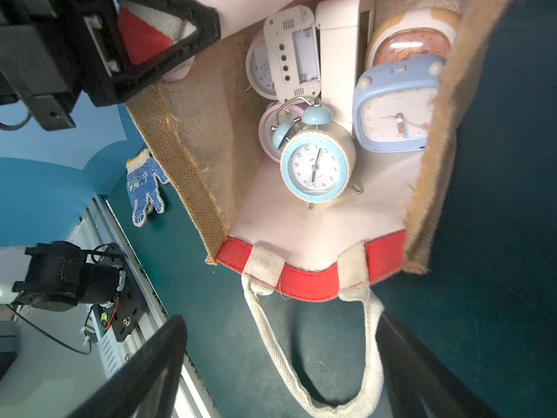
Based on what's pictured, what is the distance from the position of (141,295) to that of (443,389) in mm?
470

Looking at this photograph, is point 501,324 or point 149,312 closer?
point 501,324

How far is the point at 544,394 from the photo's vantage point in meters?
0.183

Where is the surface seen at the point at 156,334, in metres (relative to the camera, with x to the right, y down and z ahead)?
(-0.043, 0.041, 0.081)

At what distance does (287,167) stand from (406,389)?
0.611 feet

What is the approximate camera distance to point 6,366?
0.572 m

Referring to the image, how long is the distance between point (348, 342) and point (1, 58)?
0.314 m

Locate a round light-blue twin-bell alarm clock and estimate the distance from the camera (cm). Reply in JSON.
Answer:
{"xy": [315, 166], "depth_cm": 23.1}

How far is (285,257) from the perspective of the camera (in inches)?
9.86

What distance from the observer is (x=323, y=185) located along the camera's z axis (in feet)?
0.776

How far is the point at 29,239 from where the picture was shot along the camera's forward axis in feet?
1.889

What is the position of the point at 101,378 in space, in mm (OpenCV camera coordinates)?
(-312, 276, 407)

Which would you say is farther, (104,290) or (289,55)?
(104,290)

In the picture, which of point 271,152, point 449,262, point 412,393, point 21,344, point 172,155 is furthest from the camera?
point 21,344

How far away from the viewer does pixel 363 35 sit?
208 millimetres

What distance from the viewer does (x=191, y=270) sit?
38.9cm

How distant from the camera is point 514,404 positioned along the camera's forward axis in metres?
0.187

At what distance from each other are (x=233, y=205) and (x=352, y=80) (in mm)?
171
